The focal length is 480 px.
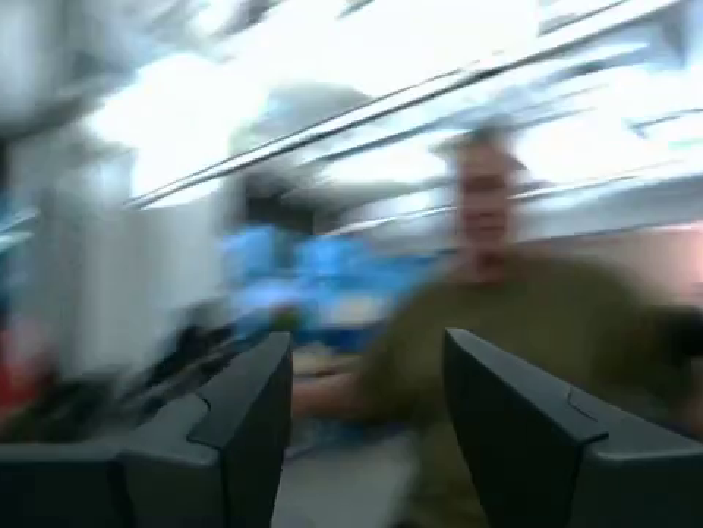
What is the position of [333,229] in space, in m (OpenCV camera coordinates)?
(-0.185, -0.329, 4.564)

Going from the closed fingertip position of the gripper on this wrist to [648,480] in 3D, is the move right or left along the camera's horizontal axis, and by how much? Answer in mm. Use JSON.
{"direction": "right", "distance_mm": 27}

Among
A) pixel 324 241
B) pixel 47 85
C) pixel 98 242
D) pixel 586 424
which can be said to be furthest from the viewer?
pixel 324 241

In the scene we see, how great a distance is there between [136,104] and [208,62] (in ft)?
2.336

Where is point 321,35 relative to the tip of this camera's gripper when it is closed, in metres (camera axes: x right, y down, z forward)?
(-0.200, -1.472, 2.912)

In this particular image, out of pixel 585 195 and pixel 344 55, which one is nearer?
pixel 344 55

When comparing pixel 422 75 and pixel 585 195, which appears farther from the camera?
pixel 585 195

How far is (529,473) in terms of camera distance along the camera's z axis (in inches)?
2.81

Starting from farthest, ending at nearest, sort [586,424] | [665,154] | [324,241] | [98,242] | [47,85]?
1. [324,241]
2. [665,154]
3. [98,242]
4. [47,85]
5. [586,424]

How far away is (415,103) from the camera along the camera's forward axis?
3636 millimetres

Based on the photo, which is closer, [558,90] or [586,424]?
[586,424]

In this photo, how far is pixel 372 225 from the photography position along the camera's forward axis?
447.5 centimetres

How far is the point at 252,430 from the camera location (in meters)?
0.070

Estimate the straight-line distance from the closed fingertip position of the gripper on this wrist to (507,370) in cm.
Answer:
3.5

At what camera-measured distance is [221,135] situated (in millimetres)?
3644

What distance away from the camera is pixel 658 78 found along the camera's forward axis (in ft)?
10.796

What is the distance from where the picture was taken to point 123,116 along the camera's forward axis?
3.377 m

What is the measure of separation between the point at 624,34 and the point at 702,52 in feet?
1.638

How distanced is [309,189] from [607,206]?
2447 millimetres

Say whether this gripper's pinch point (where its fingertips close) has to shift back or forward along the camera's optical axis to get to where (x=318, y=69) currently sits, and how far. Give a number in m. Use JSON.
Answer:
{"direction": "forward", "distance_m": 3.147}

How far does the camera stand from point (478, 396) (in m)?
0.087

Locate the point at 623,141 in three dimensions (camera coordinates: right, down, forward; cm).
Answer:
(196.7, -88.9, 356.6)

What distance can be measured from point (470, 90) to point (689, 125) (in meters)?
1.504

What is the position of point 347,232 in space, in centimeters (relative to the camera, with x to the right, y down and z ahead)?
(-4.4, -29.3, 446.1)

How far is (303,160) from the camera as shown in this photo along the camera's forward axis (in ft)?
13.954

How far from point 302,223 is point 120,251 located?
167.1 cm

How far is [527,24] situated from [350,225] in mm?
2202
